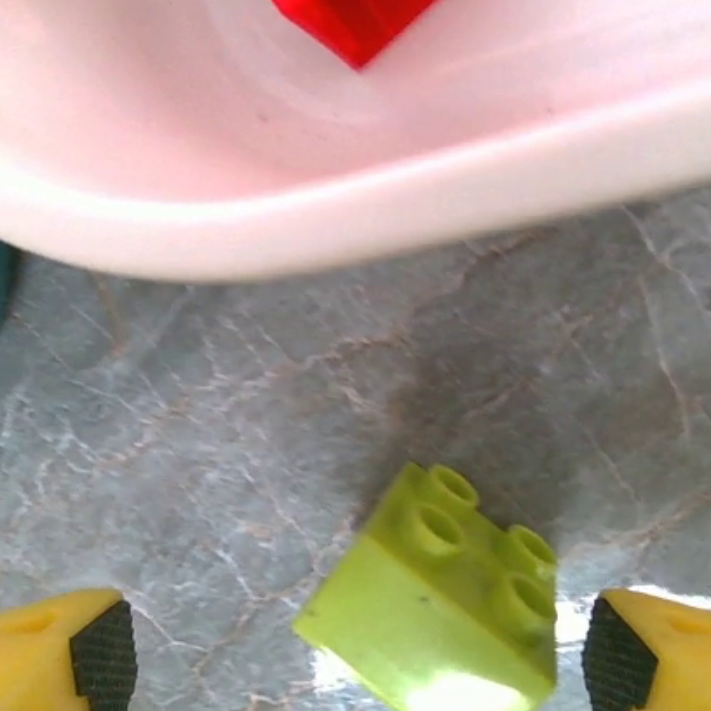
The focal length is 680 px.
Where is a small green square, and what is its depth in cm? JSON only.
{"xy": [438, 614], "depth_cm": 8.9}
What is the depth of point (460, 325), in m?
0.112
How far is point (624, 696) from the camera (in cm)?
8.1
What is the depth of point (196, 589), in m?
0.137
